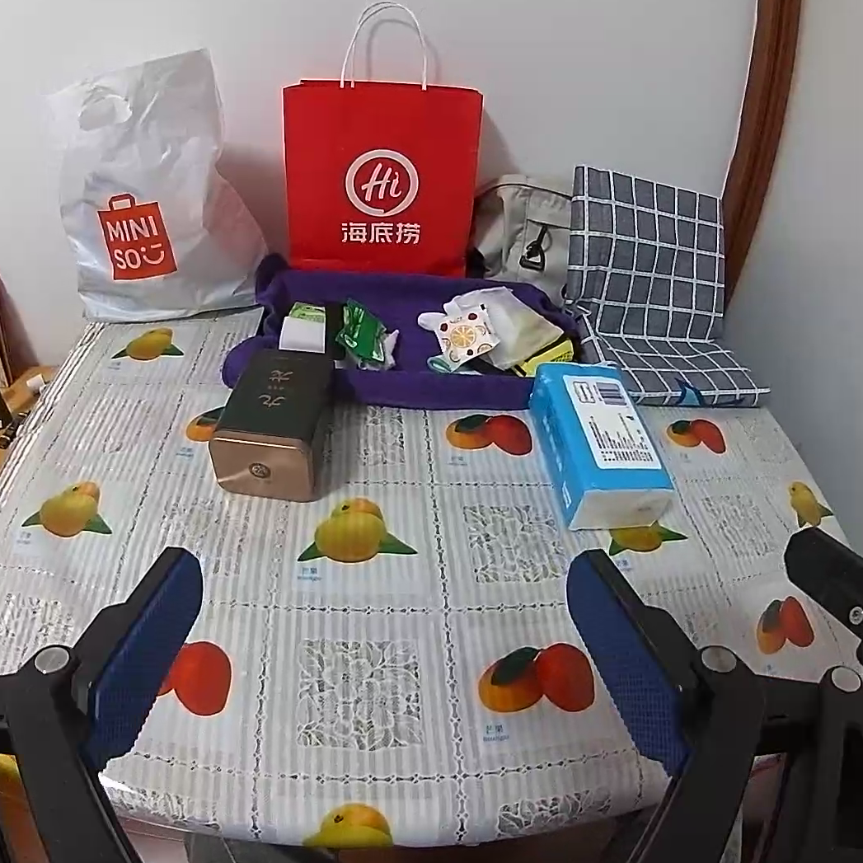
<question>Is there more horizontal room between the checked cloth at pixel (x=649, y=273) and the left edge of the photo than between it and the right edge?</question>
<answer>yes</answer>
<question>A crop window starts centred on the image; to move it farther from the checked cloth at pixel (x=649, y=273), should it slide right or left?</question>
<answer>left</answer>
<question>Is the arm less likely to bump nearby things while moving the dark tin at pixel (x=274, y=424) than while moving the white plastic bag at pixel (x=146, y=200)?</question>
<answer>yes</answer>
